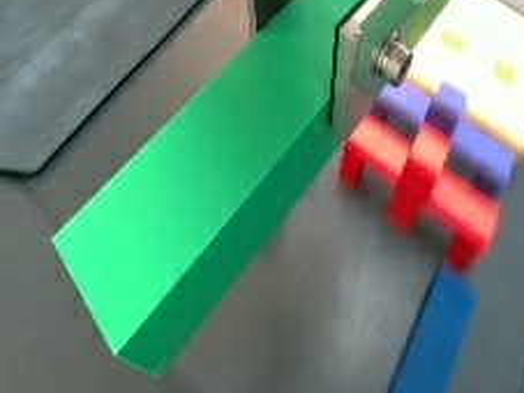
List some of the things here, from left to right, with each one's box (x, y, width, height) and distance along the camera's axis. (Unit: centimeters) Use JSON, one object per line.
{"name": "red plastic block", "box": [339, 116, 72, 71], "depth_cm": 37.6}
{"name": "purple plastic block", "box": [372, 81, 57, 48], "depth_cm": 39.6}
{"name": "blue rectangular block", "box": [372, 81, 143, 118], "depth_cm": 36.4}
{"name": "red plastic block", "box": [385, 123, 65, 108], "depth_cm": 33.5}
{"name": "purple plastic block", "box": [427, 83, 39, 53], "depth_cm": 35.5}
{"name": "red plastic block", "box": [427, 169, 72, 101], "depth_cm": 34.3}
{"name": "purple plastic block", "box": [452, 118, 63, 81], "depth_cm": 36.4}

